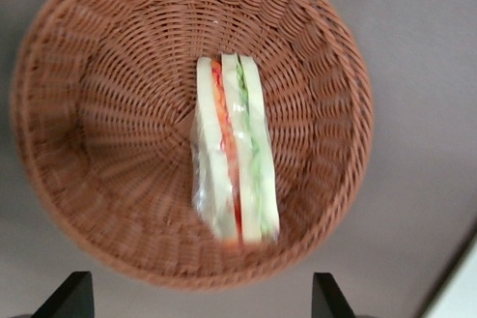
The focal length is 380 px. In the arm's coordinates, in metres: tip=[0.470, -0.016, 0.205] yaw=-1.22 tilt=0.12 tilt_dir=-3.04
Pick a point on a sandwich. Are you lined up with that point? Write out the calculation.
Sandwich: pixel (236, 203)
Going straight down, the gripper lands at: (219, 194)
Offset right in the image ≈ 0.012 m
Offset up in the image ≈ -0.006 m
Image right, in the arm's axes = (cos(yaw), sin(yaw)) = (cos(-1.22), sin(-1.22)) = (0.344, -0.939)
Image up, in the arm's axes = (-sin(yaw), cos(yaw)) = (0.939, 0.344)
Move = offset right · image right + offset up · image up = 0.012 · (0.344, -0.939) + (-0.006) · (0.939, 0.344) = (-0.002, -0.013) m
Target = tip + move = (0.470, -0.016) + (-0.002, -0.013) = (0.468, -0.029) m
Length of the move = √((-0.002)² + (-0.013)²) = 0.013 m
Lined up (within 0.02 m)? 0.013 < 0.02, so yes
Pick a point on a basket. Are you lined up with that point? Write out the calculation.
Basket: pixel (105, 85)
Going straight down, the gripper lands at: (219, 194)
Offset right in the image ≈ -0.107 m
Offset up in the image ≈ 0.065 m
Image right, in the arm's axes = (cos(yaw), sin(yaw)) = (cos(-1.22), sin(-1.22)) = (0.344, -0.939)
Image up, in the arm's axes = (-sin(yaw), cos(yaw)) = (0.939, 0.344)
Move = offset right · image right + offset up · image up = -0.107 · (0.344, -0.939) + 0.065 · (0.939, 0.344) = (0.024, 0.123) m
Target = tip + move = (0.470, -0.016) + (0.024, 0.123) = (0.494, 0.107) m
Length of the move = √(0.024² + 0.123²) = 0.125 m
Lined up (within 0.02 m)? 0.125 ≥ 0.02, so no
